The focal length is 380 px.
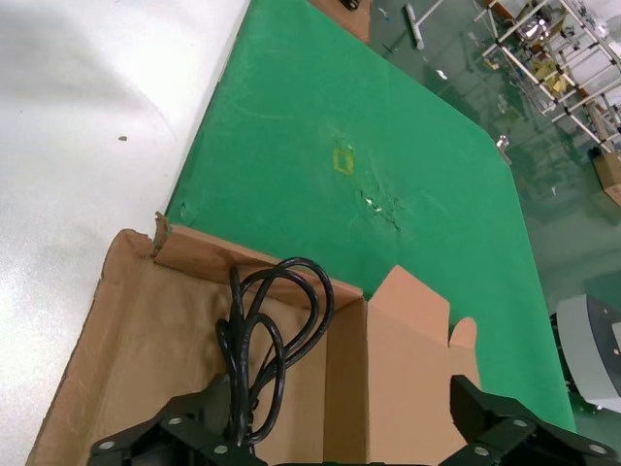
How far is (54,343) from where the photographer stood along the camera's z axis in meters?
0.25

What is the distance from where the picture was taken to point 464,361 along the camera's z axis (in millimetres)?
451

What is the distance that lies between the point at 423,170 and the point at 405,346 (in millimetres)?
310

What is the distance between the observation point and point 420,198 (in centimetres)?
54.7

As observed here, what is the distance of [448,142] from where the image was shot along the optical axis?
26.35 inches

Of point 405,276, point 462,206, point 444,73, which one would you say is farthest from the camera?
point 444,73

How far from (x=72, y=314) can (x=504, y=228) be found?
63.4 cm

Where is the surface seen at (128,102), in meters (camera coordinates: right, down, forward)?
(-0.173, -0.125, 0.355)

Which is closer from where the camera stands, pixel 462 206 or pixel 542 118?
pixel 462 206

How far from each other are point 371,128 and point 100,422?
0.47 metres

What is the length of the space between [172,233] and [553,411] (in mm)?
544

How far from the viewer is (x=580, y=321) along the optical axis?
6.062ft

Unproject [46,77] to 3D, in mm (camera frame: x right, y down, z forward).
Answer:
(-228, -135, 321)

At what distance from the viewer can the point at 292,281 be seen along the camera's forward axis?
0.948 ft

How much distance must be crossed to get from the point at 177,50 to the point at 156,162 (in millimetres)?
155

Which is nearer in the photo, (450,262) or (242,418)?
(242,418)

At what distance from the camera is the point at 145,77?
37.8 centimetres

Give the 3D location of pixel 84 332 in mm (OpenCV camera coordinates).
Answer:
(-131, 56, 217)

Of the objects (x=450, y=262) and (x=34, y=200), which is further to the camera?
(x=450, y=262)

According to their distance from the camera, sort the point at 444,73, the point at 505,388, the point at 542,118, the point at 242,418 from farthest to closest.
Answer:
the point at 542,118
the point at 444,73
the point at 505,388
the point at 242,418

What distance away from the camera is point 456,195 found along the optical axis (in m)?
0.61

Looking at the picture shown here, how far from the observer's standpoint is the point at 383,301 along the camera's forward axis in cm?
35.5

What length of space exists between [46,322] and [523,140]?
368.5cm
